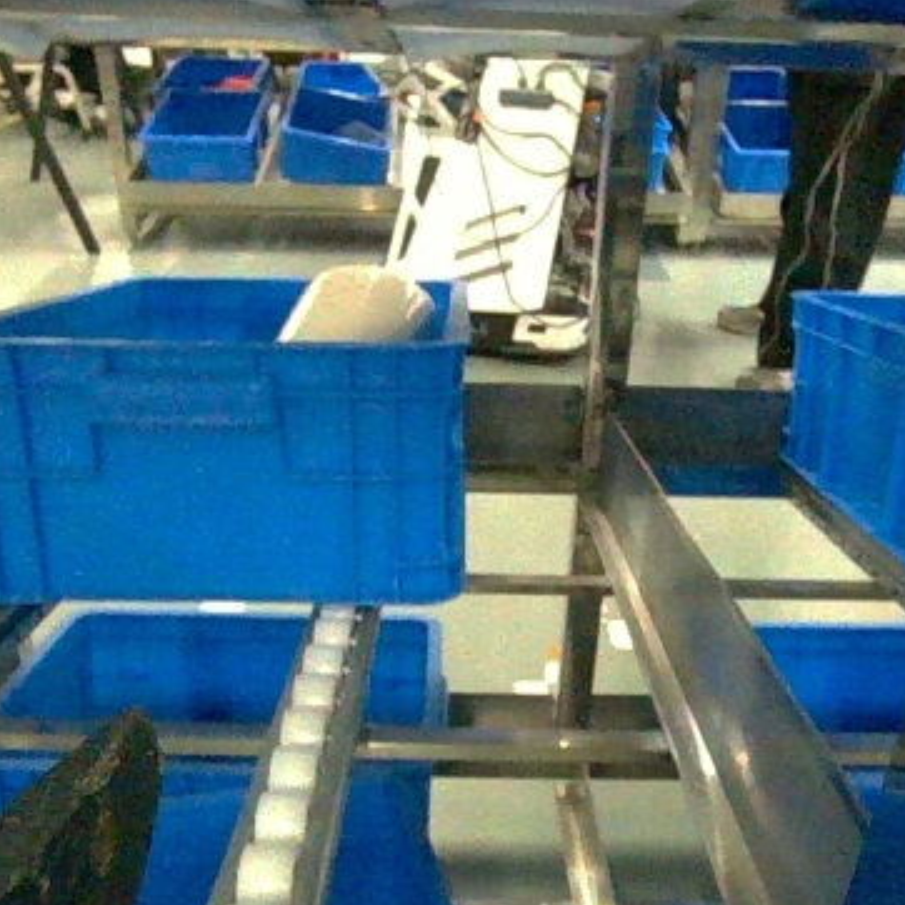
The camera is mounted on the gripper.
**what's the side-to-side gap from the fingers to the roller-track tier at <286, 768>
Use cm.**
Left by 10.6 cm

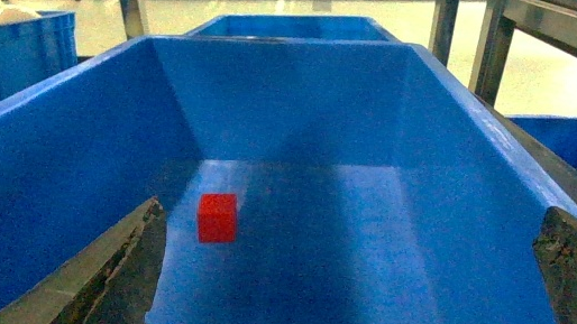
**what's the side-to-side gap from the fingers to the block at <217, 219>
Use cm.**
Left by 10.5 cm

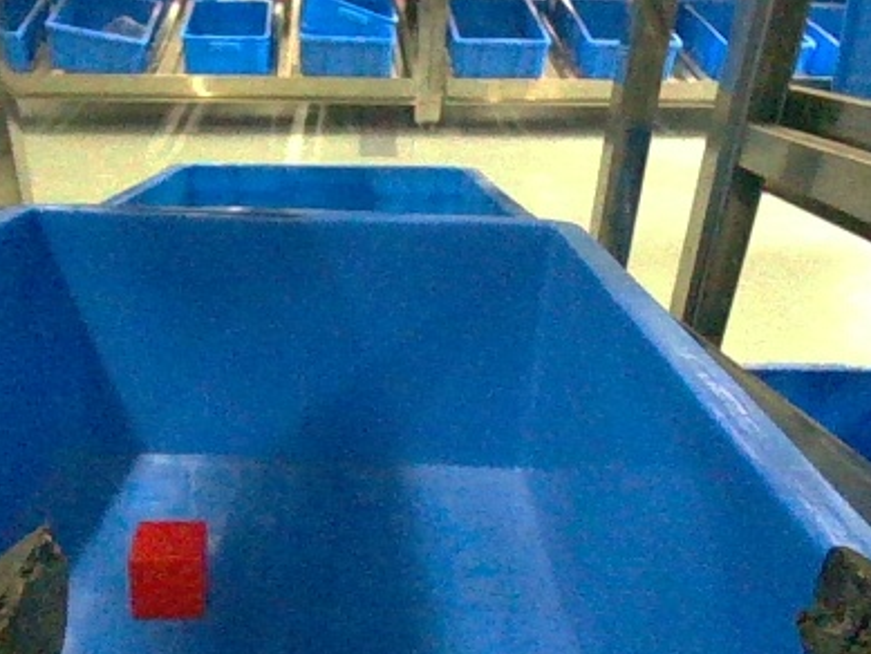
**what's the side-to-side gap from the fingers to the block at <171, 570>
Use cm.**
Left by 10.4 cm

